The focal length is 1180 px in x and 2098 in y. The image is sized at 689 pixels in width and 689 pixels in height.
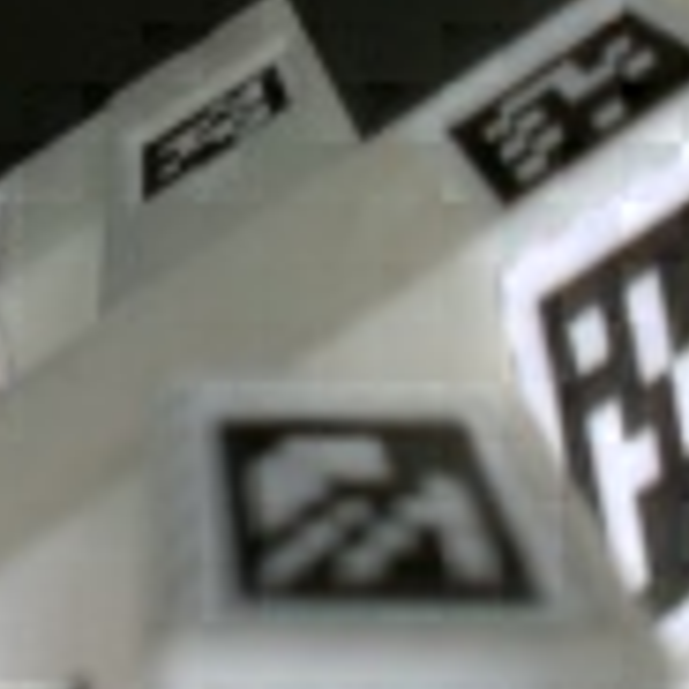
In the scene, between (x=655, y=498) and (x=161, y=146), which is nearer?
(x=655, y=498)

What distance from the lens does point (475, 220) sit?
0.112 m

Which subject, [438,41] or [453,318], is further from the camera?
[438,41]

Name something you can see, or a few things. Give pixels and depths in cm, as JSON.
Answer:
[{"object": "chair", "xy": [550, 265], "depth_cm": 11.0}]

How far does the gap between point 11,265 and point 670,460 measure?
101mm

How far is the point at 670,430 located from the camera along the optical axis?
0.114 m

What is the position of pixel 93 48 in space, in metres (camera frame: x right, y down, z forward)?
(-0.041, -0.027, 0.192)

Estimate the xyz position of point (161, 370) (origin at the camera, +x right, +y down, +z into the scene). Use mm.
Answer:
(-18, 1, 116)

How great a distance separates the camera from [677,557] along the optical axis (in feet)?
0.383

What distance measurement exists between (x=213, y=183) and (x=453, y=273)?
0.182ft

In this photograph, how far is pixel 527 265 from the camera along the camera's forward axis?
0.109 m

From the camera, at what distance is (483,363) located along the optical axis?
110 mm

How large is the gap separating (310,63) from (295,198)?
4.4 cm

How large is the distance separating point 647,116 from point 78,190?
98mm

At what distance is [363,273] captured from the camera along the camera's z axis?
0.113 metres

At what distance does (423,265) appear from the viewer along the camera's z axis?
0.361ft

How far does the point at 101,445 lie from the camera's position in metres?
0.112

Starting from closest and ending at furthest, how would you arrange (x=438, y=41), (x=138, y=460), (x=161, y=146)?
1. (x=138, y=460)
2. (x=161, y=146)
3. (x=438, y=41)
